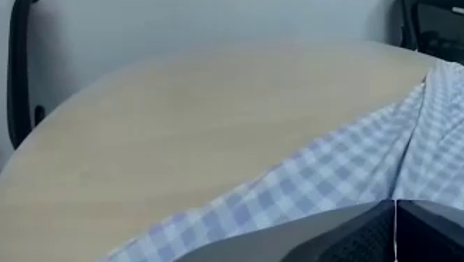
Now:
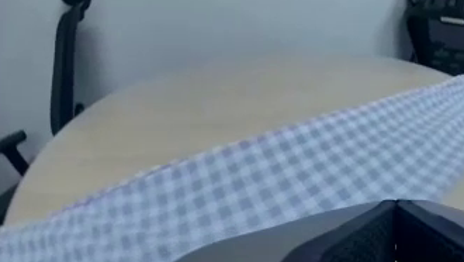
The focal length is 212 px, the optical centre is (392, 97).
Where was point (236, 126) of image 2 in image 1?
[255, 144]
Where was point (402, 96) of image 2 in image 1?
[440, 95]
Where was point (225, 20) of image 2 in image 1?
[205, 1]
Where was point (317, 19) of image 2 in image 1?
[306, 2]
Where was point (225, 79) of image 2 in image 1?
[216, 73]
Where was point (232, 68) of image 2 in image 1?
[221, 58]
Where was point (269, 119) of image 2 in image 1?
[298, 131]
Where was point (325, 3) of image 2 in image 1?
out of view
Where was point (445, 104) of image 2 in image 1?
out of view
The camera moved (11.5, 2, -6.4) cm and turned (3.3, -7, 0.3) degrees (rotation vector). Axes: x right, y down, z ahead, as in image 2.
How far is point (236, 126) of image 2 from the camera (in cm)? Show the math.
Same point in image 1: (255, 144)
Lens distortion: too large to triangulate
Depth by eye ≈ 28.2 cm
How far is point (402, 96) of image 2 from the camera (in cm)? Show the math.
Same point in image 1: (440, 95)
Lens distortion: small
Corrected for the turn = (440, 95) rotated by (-3.3, 7, -0.3) degrees = (468, 107)
Disparity in x = 468 - 402 = 66 px
Pixels from centre = 468 - 392 = 76 px
Depth = (focal length · move right - pixels from centre · move ahead) / disparity = (212 · 11.5 - 76 · (-6.4)) / 66 = (2438 - (-486.4)) / 66 = 2924.4 / 66 = 44.3 cm
